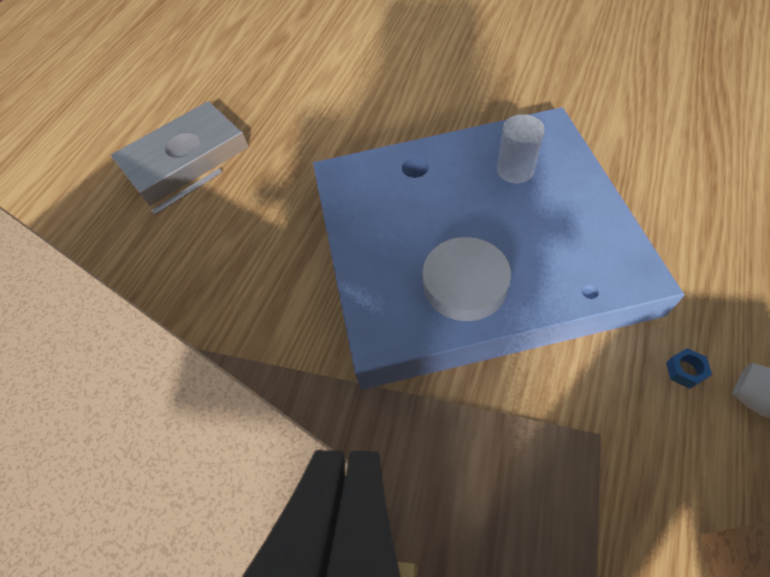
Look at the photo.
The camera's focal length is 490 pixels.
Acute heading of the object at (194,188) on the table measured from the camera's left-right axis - 41°
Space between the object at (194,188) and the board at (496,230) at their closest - 2.4 inches
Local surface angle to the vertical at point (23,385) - 90°
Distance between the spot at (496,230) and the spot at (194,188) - 6.6 inches
